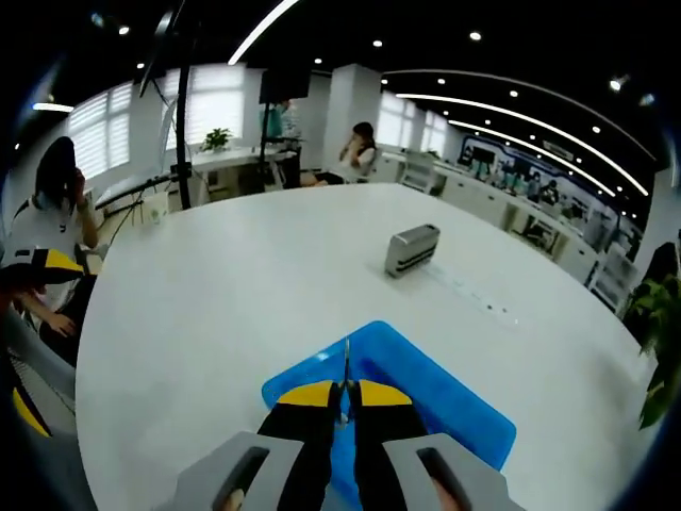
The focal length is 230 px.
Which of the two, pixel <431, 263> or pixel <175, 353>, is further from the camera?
pixel <431, 263>
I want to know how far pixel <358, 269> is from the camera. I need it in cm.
36 cm
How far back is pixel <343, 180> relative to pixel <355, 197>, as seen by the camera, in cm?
131 cm
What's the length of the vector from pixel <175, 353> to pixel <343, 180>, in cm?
208 cm
